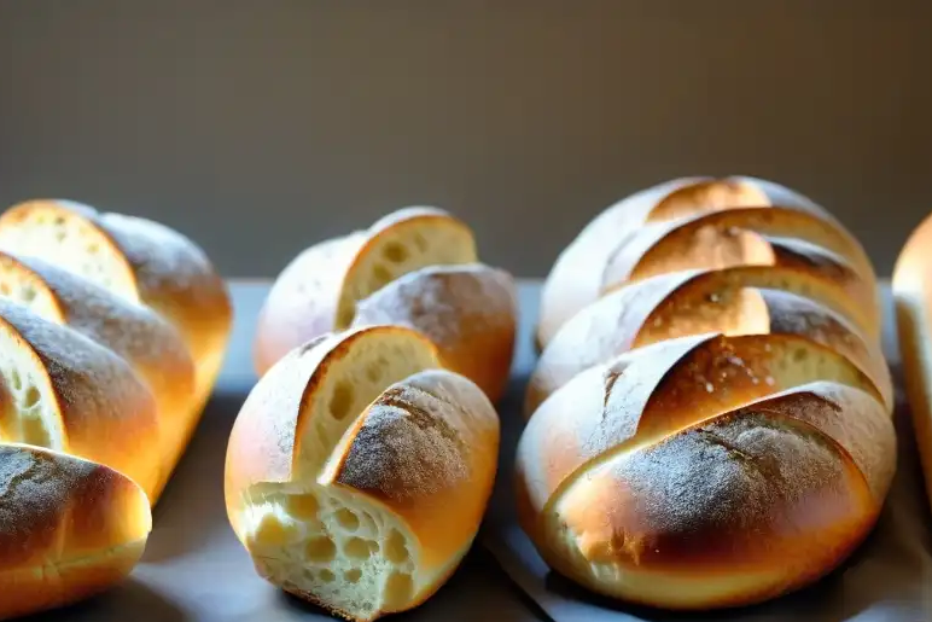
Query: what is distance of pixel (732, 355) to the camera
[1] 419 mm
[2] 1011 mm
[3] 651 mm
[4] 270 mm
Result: [3] 651 mm
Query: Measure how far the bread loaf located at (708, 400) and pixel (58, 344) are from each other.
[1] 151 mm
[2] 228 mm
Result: [2] 228 mm
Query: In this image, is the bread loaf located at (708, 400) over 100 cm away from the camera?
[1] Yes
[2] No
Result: [2] No
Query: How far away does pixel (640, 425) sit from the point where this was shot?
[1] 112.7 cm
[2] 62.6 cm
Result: [2] 62.6 cm
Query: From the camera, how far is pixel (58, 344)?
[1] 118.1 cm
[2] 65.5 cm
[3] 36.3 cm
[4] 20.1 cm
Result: [2] 65.5 cm
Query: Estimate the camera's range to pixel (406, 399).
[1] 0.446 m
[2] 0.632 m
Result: [2] 0.632 m
